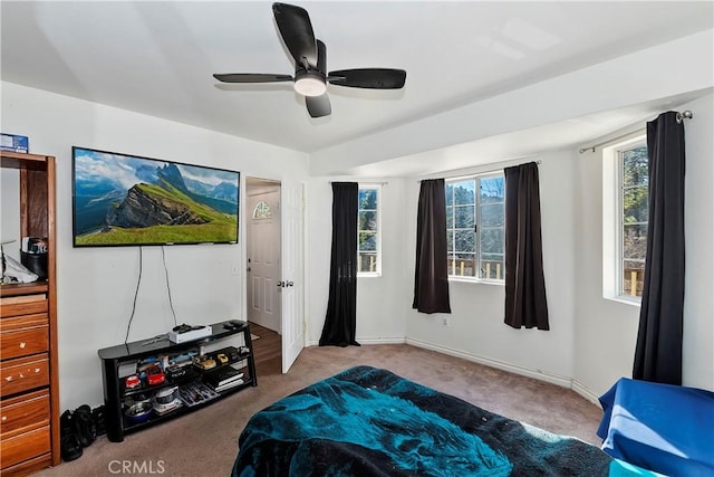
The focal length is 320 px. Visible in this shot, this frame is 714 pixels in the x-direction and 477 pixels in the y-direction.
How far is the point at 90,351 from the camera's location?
2559 mm

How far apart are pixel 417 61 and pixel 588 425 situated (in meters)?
2.98

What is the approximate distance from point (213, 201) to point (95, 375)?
1759mm

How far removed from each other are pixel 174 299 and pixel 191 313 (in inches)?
8.5

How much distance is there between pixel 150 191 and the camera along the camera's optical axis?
2.85 m

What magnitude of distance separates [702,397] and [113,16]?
139 inches

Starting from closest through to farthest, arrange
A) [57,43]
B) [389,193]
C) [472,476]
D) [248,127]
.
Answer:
[472,476] < [57,43] < [248,127] < [389,193]

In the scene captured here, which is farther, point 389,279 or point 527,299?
point 389,279

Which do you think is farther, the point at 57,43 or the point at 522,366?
the point at 522,366

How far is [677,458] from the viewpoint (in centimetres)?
130

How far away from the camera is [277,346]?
419 centimetres

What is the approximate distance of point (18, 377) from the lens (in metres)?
1.91

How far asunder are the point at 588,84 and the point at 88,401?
4391 mm

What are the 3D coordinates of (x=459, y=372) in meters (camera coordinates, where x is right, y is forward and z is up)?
(1.11, 3.45, -1.45)

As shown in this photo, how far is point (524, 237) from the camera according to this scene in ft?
10.7

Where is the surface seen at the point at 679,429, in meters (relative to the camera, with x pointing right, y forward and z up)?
(1.46, 1.44, -0.86)

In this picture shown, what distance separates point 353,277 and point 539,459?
306 cm

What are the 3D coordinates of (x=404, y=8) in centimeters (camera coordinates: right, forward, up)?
(23, 153, 111)

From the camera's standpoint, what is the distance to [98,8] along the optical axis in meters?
1.53

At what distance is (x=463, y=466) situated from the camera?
1.29 meters

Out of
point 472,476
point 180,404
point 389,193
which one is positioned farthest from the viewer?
point 389,193

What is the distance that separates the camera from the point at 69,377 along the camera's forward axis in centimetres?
246
